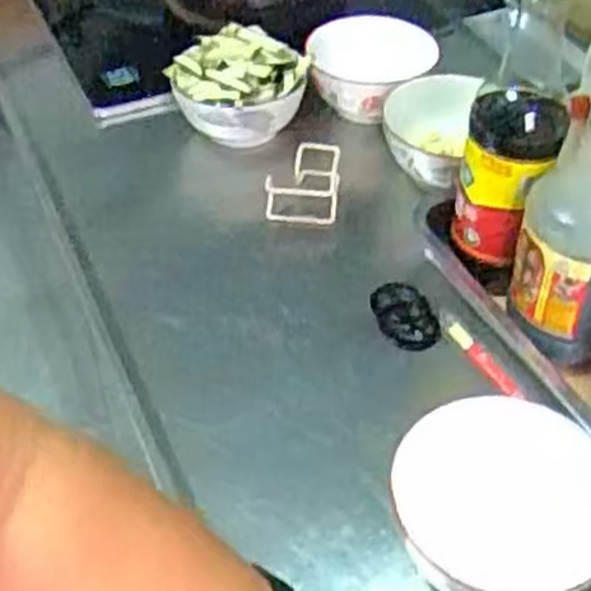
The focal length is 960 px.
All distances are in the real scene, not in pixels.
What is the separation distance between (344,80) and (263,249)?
7.57 inches

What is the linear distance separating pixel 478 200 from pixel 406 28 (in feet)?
1.051

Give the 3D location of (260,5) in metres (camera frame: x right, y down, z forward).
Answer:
(-0.044, -0.357, 1.156)

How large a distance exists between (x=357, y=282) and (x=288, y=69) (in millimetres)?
245

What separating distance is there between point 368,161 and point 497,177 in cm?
30.9

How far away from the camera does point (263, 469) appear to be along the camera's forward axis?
0.683 metres

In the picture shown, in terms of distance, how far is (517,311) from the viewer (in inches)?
28.82

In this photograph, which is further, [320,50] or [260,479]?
[320,50]

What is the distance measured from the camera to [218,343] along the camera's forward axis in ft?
2.547

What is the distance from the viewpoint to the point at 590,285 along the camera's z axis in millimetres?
669

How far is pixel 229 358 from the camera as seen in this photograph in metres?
0.765

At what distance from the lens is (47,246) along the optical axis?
2.071 m

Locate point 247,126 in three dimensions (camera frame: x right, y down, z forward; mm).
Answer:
(-46, -163, 920)

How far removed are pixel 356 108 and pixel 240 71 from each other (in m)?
0.127

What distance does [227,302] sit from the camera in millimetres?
819

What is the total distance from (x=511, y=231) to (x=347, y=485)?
236 mm

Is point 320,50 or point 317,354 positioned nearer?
point 317,354

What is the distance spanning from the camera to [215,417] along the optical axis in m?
0.712

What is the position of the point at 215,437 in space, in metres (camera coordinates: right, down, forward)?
(-0.056, 0.099, 0.701)

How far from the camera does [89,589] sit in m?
0.320
